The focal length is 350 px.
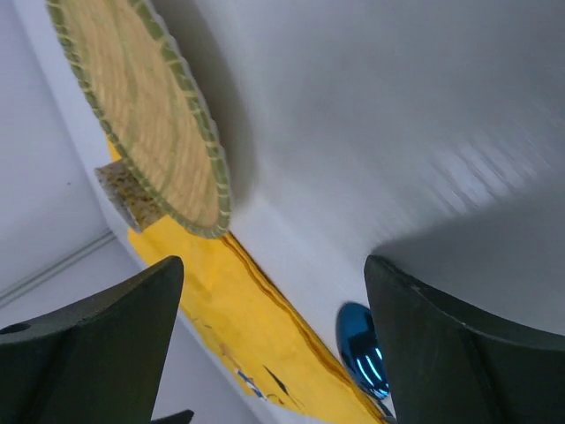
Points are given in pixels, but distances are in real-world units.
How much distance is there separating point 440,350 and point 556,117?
5.8cm

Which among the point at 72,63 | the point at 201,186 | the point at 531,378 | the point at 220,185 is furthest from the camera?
the point at 72,63

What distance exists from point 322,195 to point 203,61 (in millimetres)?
83

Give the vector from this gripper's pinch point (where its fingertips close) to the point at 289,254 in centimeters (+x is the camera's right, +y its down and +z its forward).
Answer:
(0.8, 0.3, 5.4)

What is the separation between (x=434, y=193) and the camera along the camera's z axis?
10.6 cm

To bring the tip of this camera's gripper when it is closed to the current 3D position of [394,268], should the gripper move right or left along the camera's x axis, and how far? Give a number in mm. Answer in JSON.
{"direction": "right", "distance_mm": 45}

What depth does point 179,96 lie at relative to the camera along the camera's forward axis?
176 mm

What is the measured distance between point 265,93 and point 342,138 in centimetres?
4.0

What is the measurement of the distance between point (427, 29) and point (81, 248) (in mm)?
1092

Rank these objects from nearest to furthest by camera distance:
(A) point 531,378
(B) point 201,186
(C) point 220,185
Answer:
(A) point 531,378
(C) point 220,185
(B) point 201,186

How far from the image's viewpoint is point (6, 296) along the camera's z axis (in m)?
0.886

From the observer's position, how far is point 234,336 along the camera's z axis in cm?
44.7

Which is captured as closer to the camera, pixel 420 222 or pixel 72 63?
pixel 420 222

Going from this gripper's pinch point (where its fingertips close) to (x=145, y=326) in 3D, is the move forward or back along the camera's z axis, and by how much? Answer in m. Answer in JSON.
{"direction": "back", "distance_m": 0.043}

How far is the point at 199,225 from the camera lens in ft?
0.769

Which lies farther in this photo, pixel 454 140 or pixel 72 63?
pixel 72 63

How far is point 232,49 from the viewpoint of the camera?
0.139 metres

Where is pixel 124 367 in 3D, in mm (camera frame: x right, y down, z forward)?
(-43, 41, 92)

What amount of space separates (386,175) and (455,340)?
2.28 inches

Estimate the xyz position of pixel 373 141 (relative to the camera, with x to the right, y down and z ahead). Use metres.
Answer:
(0.030, -0.024, 0.112)

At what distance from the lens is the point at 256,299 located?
0.929 feet

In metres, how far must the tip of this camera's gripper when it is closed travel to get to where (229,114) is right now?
0.074

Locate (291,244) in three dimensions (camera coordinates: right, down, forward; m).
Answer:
(0.005, 0.016, 0.193)

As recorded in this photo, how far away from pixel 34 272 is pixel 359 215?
104.9 centimetres

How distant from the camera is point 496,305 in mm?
111

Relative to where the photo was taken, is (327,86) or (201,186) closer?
(327,86)

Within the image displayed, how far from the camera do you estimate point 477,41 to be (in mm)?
75
